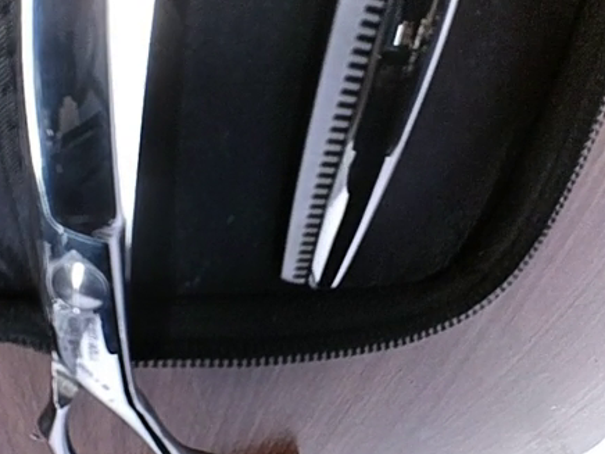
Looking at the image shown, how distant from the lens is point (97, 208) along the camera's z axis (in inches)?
2.05

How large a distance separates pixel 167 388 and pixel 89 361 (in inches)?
2.13

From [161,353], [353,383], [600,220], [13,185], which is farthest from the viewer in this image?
[353,383]

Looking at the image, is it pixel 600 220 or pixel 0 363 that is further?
pixel 600 220

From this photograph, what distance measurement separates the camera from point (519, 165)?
0.082 meters

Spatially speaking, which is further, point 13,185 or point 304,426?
point 304,426

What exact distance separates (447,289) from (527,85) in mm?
45

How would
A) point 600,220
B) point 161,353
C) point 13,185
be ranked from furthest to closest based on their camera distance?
point 600,220 → point 161,353 → point 13,185

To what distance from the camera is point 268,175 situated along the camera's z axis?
0.071 meters

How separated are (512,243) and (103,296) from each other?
0.241ft

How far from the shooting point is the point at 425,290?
0.098m

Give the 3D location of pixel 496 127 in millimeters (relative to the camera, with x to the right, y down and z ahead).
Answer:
(33, -17, 76)

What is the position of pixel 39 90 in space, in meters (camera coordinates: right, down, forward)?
(-0.028, -0.015, 0.044)

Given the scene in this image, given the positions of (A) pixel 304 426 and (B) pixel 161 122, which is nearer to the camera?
(B) pixel 161 122

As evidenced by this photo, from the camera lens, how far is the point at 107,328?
0.060m

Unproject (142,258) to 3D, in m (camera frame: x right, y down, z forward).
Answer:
(-0.026, 0.005, 0.074)

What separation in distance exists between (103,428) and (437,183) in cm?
11.2

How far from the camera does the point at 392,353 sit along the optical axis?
0.431 feet

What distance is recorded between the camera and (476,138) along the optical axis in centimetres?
7.6

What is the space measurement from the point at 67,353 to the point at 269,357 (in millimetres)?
39

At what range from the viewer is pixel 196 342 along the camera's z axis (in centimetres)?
8.4

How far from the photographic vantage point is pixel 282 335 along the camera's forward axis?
0.089 metres

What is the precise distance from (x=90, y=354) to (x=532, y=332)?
0.483 feet
